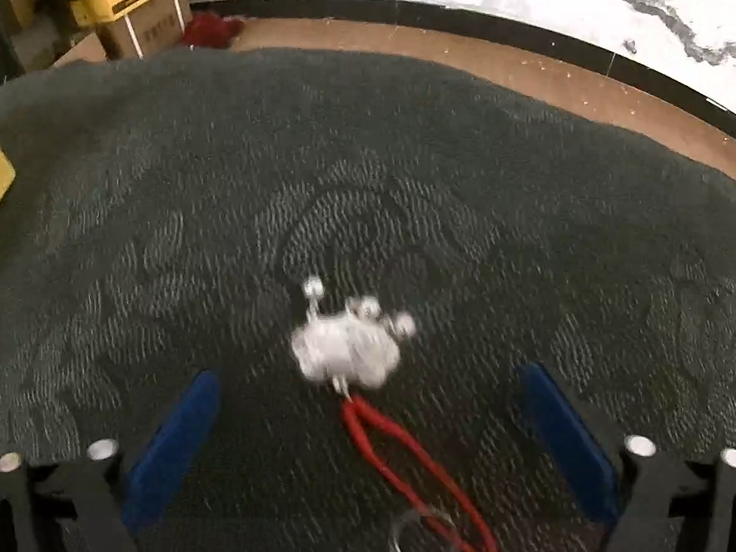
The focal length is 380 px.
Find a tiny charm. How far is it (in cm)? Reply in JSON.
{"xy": [351, 345], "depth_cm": 11.7}
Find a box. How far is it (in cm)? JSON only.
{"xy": [151, 28], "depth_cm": 97.3}
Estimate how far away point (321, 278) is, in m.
0.13
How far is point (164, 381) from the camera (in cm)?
11.2
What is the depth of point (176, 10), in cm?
103.0
